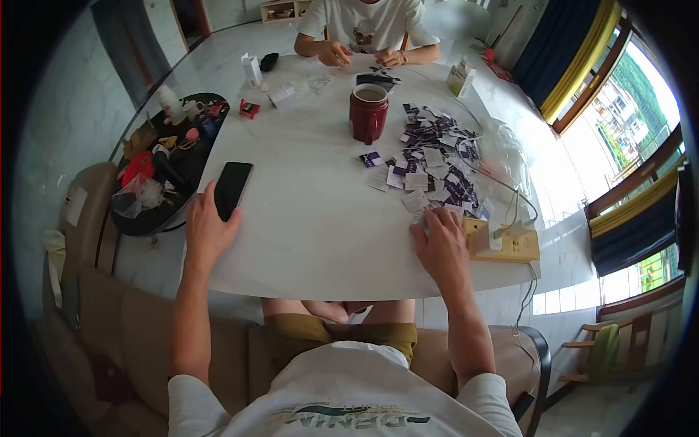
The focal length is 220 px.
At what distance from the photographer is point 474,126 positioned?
0.534 metres

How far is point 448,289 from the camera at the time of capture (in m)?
0.311

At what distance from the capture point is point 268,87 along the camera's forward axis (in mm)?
548

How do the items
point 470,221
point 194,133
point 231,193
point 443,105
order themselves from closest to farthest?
point 470,221 → point 231,193 → point 443,105 → point 194,133

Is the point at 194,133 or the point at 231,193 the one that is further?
the point at 194,133

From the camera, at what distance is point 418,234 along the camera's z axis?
378 mm

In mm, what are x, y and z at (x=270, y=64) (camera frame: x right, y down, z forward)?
(-290, -539, 604)

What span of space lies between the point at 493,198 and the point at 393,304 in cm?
39.4

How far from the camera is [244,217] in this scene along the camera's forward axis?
38.6 cm

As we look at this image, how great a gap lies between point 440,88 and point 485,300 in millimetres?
1172

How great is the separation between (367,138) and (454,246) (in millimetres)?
269

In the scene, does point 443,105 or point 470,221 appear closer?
point 470,221

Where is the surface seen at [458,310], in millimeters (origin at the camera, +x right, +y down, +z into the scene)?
(166, 143, 302)

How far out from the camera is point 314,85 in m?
0.541

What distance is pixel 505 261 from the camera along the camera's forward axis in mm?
361

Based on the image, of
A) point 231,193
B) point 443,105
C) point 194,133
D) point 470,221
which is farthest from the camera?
point 194,133

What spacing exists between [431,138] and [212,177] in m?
0.499

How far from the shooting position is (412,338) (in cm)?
57.2

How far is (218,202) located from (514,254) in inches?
24.74

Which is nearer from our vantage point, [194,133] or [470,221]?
[470,221]

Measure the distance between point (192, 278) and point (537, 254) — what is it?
26.32 inches

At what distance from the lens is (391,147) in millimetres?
472

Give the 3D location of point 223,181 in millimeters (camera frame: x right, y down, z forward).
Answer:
(-283, -82, 423)
